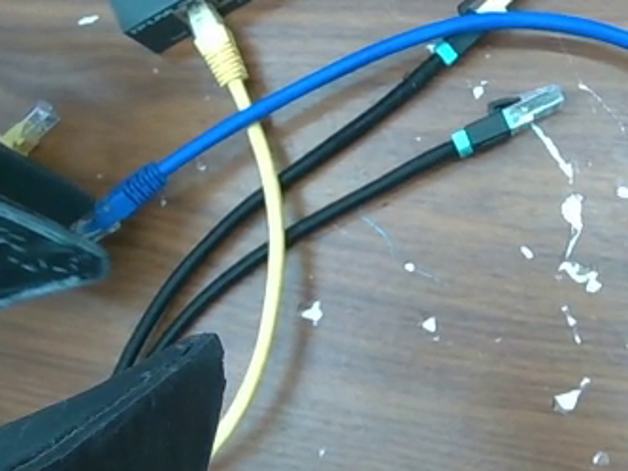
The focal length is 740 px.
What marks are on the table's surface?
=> The table has scattered white chips and scuffs on it.
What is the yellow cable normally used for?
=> It is normally used to connect devices to a wired network.
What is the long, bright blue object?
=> It is a network cable.
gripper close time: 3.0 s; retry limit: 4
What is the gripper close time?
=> 3.0 s
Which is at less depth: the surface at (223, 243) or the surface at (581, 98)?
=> The surface at (581, 98).
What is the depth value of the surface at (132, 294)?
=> 12.6 in.
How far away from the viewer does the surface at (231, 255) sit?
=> 12.1 in.
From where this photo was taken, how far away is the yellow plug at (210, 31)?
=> 11.9 in.
